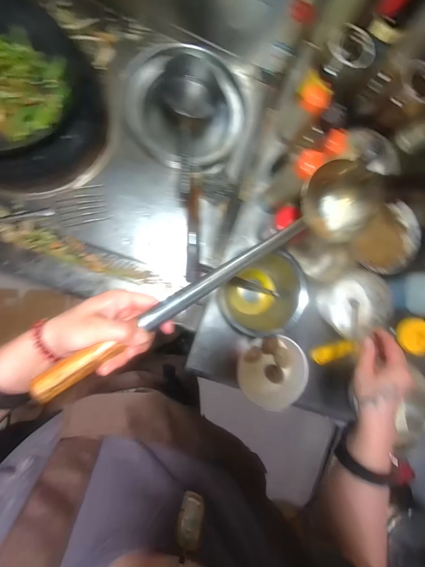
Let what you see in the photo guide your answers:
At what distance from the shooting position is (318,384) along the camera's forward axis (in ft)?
2.098

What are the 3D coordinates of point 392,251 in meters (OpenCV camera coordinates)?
(0.469, -0.084, 0.646)

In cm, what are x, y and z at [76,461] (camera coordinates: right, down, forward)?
(-11.3, 14.7, 20.5)

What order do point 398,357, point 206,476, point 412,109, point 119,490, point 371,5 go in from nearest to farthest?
point 119,490 < point 206,476 < point 398,357 < point 371,5 < point 412,109

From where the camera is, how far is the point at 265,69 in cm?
70.6

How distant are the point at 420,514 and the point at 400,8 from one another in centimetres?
174.9

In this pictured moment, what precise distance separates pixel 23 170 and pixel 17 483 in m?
0.641

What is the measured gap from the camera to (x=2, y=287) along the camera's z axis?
1333 millimetres

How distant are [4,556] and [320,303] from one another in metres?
0.640

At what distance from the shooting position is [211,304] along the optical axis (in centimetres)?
60.7

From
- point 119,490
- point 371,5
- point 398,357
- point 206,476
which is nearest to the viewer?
point 119,490

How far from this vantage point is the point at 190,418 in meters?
0.322

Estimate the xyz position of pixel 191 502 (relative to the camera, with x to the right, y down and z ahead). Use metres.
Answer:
(-0.018, 0.183, 0.207)

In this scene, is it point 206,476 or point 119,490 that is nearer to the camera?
point 119,490

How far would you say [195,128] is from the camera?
0.674m

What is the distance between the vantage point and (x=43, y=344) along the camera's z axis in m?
0.258

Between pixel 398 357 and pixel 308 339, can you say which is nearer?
pixel 398 357

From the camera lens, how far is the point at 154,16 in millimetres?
780

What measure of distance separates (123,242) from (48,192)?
21.7cm

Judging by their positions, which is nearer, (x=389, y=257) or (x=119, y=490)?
(x=119, y=490)

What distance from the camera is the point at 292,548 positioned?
0.725 ft

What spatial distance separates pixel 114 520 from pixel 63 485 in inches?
1.83

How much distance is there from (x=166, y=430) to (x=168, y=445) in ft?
0.070
